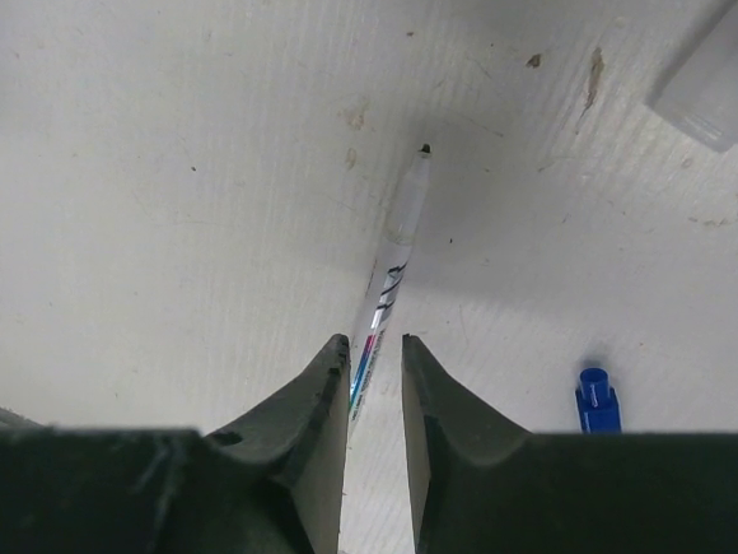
To line up with the white pen at (411, 191), the gripper must shift right.
Only counting the approach direction, the white pen at (411, 191) is forward of the fingertip plane by 43 millimetres.
